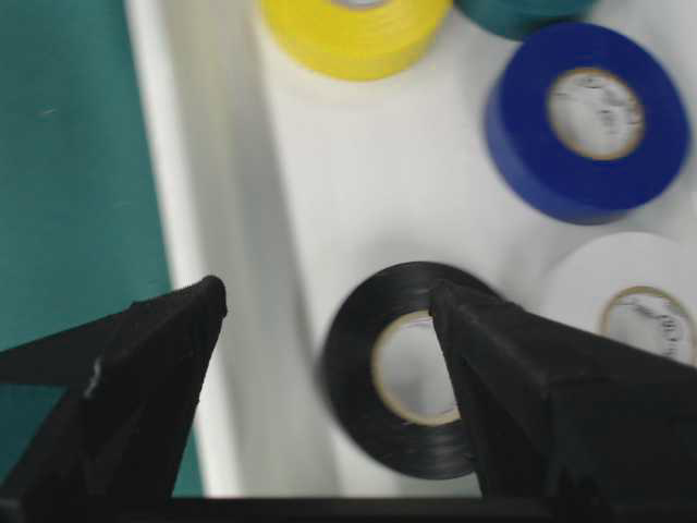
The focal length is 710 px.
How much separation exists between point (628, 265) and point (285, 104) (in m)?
0.137

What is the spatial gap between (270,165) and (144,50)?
6.0 cm

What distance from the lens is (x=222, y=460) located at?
196 mm

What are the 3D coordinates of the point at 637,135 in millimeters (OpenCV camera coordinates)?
(109, -50, 262)

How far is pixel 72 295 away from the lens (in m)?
0.245

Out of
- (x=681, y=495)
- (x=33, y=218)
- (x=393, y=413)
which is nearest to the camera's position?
(x=681, y=495)

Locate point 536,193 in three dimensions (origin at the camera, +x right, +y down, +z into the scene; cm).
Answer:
(7.0, -2.8, 25.7)

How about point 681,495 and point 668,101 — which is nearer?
point 681,495

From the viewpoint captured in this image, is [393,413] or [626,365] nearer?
[626,365]

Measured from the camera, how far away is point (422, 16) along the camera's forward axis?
10.27 inches

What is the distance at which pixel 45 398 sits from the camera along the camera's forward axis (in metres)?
0.084

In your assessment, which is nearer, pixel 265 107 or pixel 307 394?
pixel 307 394

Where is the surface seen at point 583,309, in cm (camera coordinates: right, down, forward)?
(8.1, 1.3, 23.9)

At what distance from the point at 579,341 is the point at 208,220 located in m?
0.142

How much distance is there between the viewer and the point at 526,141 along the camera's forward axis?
0.253 m

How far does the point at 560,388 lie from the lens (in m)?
0.090

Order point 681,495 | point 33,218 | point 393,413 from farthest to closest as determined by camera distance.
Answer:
point 33,218, point 393,413, point 681,495

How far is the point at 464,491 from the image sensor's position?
240mm

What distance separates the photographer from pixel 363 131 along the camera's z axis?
10.49 inches

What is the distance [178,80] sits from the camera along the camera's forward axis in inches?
8.81

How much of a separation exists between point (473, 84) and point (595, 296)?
96 millimetres

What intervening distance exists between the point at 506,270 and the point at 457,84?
76mm

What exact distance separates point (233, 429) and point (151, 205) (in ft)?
0.315
